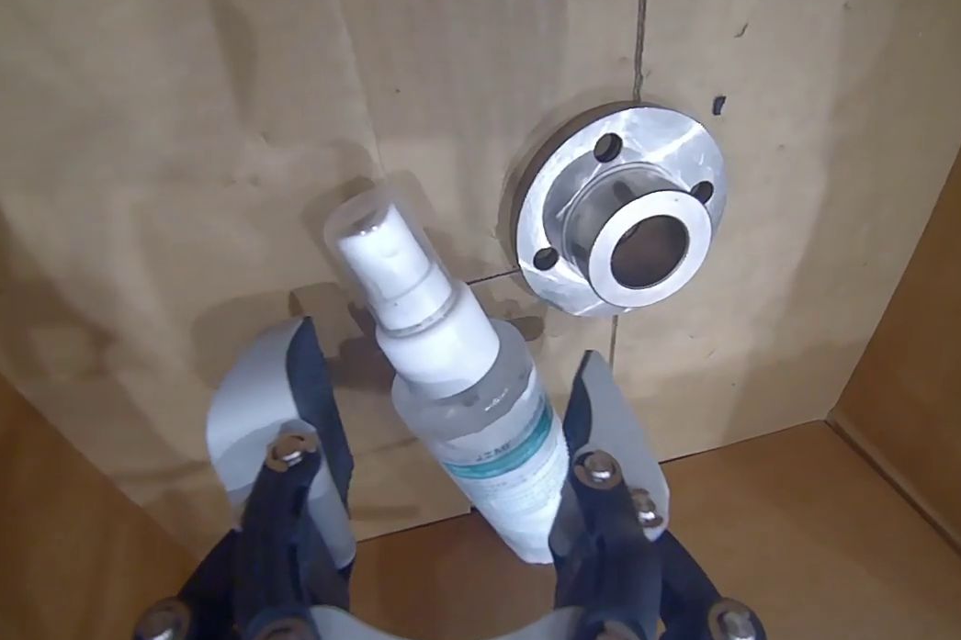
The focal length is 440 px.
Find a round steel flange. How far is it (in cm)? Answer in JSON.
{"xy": [619, 212], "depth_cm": 10.6}
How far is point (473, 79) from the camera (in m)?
0.103
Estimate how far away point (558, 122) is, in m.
0.112
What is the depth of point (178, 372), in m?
0.138
